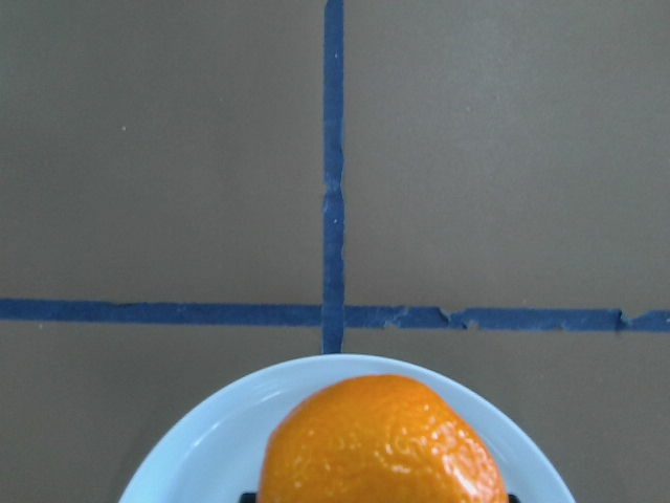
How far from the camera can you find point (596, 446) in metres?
0.203

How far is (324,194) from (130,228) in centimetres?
9.4

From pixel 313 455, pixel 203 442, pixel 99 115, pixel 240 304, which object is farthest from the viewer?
pixel 99 115

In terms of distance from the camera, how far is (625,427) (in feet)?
0.671

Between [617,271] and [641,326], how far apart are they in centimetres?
2.6

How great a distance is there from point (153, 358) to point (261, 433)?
0.060 meters

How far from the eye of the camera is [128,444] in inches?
8.31

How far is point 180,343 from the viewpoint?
21.9cm

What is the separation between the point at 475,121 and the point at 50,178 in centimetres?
20.9

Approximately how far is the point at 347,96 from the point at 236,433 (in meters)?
0.164

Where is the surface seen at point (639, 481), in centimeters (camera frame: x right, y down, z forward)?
(12.6, 9.6, 20.0)

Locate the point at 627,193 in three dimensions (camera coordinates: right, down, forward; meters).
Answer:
(0.136, -0.026, 0.226)

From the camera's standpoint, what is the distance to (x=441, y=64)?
242mm

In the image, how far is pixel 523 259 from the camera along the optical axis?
221 mm

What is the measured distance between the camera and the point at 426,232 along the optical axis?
225mm

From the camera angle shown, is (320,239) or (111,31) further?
(111,31)

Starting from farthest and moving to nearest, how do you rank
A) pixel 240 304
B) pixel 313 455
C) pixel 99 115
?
pixel 99 115 → pixel 240 304 → pixel 313 455

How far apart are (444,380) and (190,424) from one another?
0.340 feet

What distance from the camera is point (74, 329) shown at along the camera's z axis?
0.726 ft

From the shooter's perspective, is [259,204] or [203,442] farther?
[259,204]

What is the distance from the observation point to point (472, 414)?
19.3 cm

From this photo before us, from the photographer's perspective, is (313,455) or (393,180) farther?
(393,180)

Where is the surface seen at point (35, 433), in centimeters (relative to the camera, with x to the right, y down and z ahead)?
(-13.3, 8.1, 21.3)
